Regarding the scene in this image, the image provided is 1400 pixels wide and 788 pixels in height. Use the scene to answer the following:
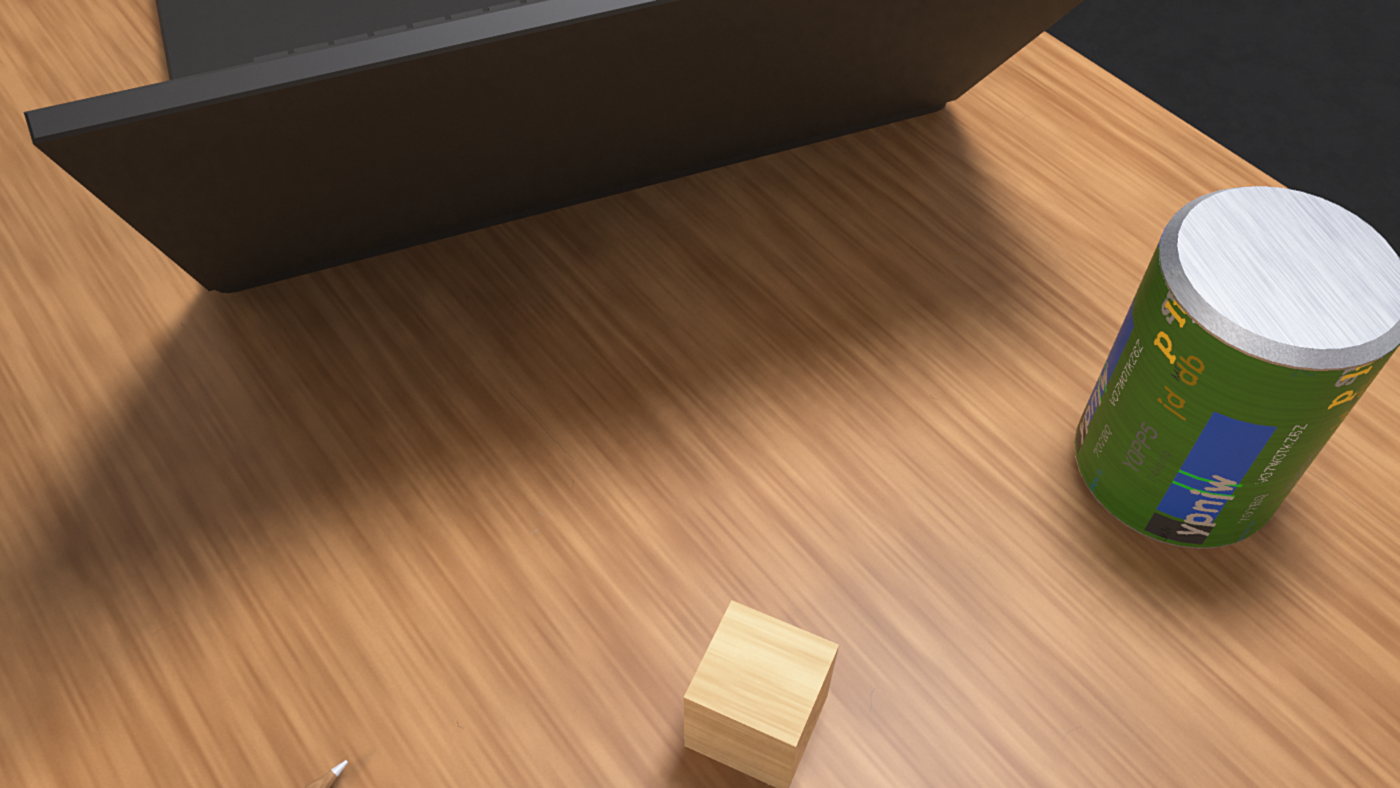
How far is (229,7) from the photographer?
1.939 feet

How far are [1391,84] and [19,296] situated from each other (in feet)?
6.920

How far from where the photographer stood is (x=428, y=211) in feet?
1.521

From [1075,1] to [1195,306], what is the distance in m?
0.153

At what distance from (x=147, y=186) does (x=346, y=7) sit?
0.289 metres

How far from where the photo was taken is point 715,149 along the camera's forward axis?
0.509 m

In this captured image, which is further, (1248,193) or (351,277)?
(351,277)

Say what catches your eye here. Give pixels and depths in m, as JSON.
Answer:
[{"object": "can", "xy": [1237, 363], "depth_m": 0.346}]

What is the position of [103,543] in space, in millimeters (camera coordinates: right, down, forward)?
(-211, 53, 423)

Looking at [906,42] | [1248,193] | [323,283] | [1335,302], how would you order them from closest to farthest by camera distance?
[1335,302] → [1248,193] → [906,42] → [323,283]

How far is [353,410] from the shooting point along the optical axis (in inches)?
18.04

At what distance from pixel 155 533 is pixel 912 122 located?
368 mm

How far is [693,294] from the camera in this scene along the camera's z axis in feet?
1.624

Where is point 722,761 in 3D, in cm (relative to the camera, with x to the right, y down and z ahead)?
(0.7, 11.5, 37.5)

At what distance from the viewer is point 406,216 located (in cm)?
46.1

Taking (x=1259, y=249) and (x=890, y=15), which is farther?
(x=890, y=15)

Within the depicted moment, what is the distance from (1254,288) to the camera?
1.150ft

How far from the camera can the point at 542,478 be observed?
440mm
